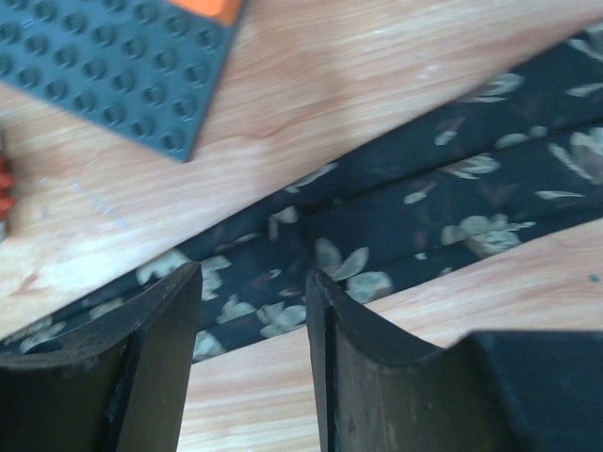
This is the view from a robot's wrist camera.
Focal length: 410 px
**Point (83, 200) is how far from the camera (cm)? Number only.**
20.4

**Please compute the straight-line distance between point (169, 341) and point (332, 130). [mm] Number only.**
122

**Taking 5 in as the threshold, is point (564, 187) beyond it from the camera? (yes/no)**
Yes

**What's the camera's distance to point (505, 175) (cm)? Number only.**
17.5

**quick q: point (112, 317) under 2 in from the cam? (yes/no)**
No

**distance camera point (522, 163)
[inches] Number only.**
6.8

